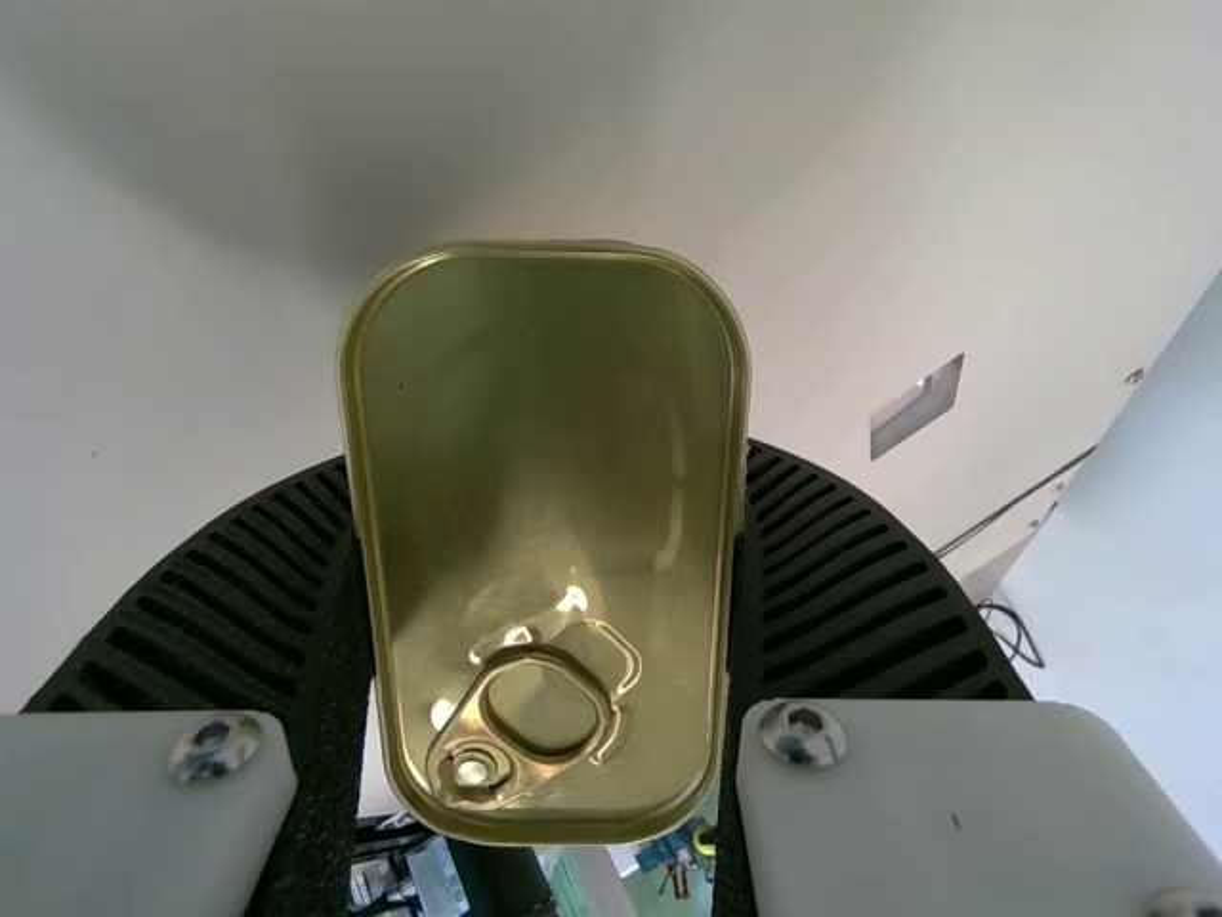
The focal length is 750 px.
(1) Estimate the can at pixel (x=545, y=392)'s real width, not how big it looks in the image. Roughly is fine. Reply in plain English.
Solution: 5 centimetres wide.
